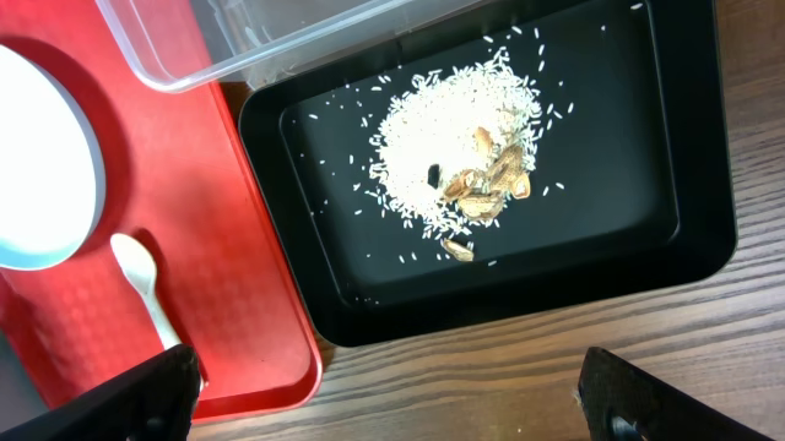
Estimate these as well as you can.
[INFO] TCP lateral offset to the black tray at pixel (628,233) (cm; positive means right): +16.3
[INFO] the black tray at pixel (628,233) ahead of fingertips along the tool axis (cm): 17.1
